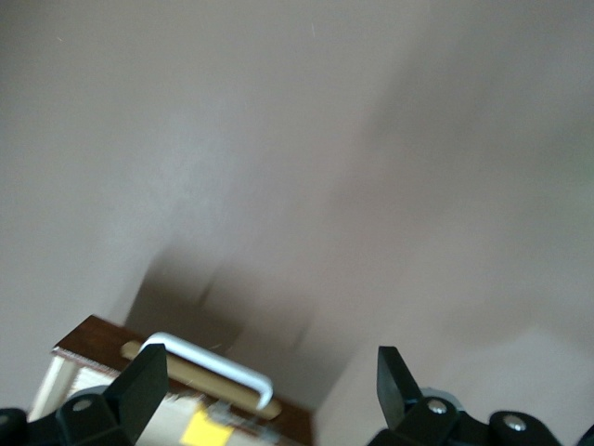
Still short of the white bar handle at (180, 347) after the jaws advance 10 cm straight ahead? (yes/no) yes
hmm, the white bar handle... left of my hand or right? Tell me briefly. Left for the white bar handle.
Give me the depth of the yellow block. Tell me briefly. It's 42.8 cm away.
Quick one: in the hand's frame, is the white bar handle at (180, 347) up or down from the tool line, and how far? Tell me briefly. It's 11.7 cm down.
